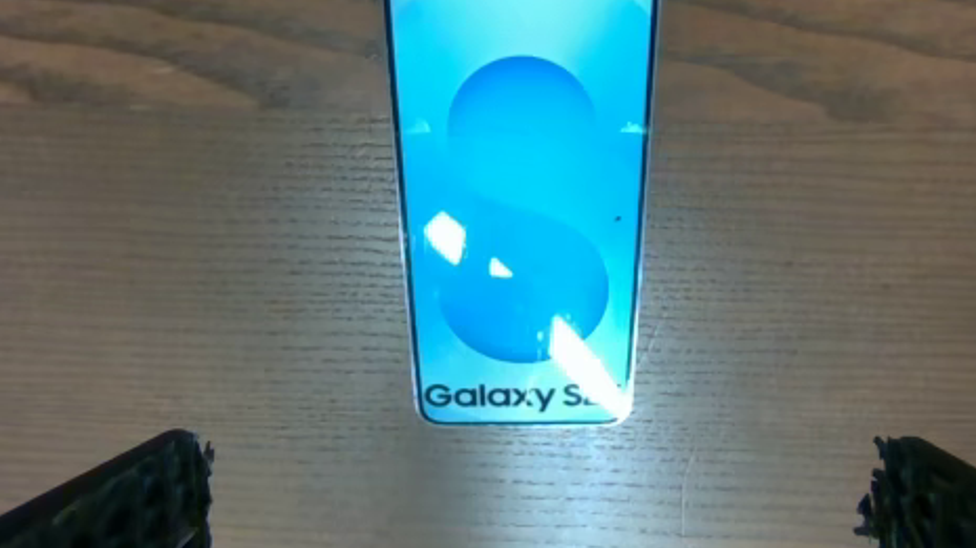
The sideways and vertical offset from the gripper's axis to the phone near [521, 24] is 0.1 inches to the left and 1.7 inches up.
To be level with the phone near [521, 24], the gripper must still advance 4.2 inches.
